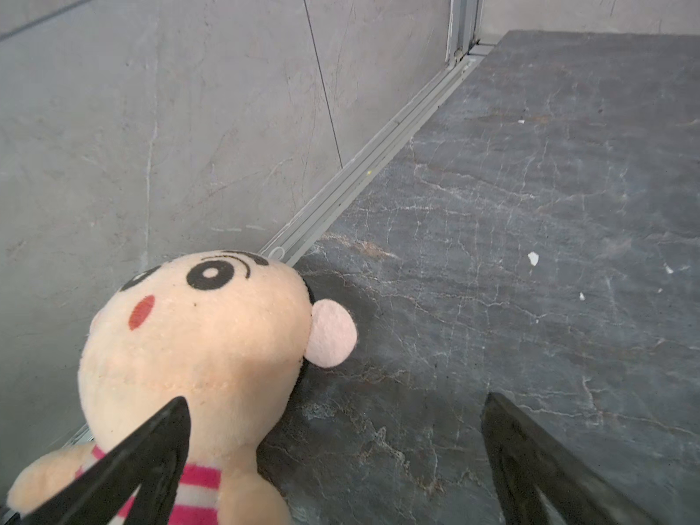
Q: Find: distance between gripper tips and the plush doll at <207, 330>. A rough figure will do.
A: around 7 cm
